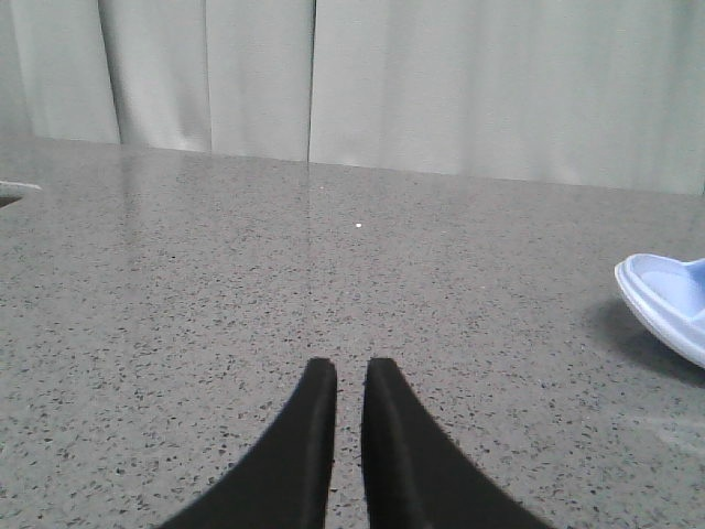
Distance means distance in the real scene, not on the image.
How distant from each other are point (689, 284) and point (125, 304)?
322mm

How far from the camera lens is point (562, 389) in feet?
0.881

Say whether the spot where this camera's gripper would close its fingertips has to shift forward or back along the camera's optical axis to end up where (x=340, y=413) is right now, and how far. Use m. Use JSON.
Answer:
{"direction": "forward", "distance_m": 0.127}

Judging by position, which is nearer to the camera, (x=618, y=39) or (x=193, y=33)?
(x=618, y=39)

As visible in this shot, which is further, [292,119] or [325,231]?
[292,119]

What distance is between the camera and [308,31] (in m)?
0.591

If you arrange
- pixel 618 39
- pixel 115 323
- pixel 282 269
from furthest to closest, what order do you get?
pixel 618 39
pixel 282 269
pixel 115 323

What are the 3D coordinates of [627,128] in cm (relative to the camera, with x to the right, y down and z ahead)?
(29.4, -12.2, 58.7)

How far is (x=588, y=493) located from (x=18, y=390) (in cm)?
24.5

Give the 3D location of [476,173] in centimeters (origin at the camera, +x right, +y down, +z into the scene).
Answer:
(14.3, -8.0, 63.0)

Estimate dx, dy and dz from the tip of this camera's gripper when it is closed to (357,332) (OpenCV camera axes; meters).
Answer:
(0.003, 0.018, 0.190)

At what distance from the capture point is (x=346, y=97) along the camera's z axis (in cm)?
60.9

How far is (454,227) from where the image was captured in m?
0.468

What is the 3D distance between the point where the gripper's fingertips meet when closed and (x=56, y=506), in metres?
0.141

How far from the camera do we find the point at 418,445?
0.262ft

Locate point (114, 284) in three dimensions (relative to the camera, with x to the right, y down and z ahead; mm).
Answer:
(-150, 26, 343)

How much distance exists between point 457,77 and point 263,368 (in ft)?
1.419

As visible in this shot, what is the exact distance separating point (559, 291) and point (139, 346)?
263mm

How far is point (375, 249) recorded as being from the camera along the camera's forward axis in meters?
0.415

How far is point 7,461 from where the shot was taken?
20.9 cm

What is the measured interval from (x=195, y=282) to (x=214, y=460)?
0.511 feet

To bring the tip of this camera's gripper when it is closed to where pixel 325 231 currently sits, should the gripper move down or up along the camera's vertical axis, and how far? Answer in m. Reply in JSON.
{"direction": "up", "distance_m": 0.042}

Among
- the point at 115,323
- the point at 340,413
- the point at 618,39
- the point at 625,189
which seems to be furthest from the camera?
the point at 625,189

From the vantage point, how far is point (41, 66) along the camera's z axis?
0.642 meters

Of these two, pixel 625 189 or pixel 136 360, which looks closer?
pixel 136 360

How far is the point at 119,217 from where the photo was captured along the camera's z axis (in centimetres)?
44.9

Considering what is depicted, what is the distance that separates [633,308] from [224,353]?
212mm
